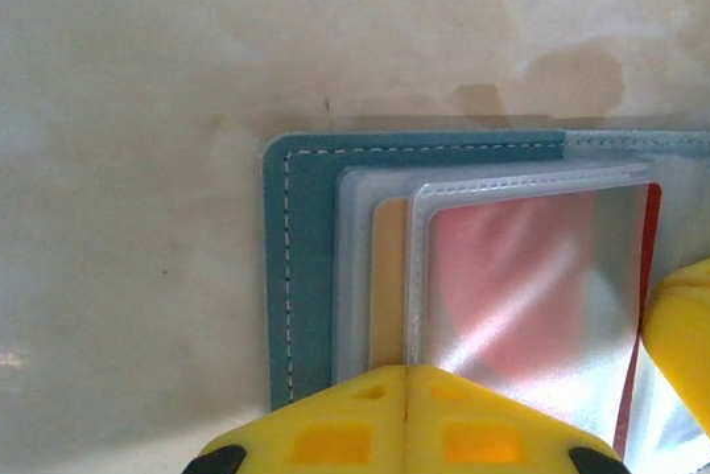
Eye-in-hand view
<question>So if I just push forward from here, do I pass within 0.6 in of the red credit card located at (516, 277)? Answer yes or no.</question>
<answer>no</answer>
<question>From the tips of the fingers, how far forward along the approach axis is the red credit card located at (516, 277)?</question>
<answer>1.6 cm from the fingertips.</answer>
